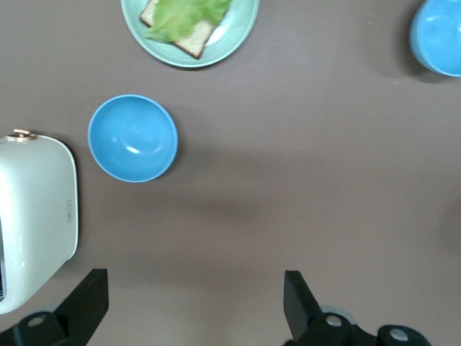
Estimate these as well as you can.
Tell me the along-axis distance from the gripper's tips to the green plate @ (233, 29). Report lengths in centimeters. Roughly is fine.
31 cm
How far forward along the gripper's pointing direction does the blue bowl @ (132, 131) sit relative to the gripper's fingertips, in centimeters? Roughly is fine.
33 cm
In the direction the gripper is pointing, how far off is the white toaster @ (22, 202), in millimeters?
212 mm
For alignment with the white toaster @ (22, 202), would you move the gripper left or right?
Left
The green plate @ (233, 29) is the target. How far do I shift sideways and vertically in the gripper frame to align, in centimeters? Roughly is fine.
Right: 4 cm, then up: 24 cm
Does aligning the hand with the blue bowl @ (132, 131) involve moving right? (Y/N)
N
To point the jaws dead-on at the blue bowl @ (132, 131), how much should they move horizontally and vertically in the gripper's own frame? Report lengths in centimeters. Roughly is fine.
Left: 13 cm, then up: 9 cm
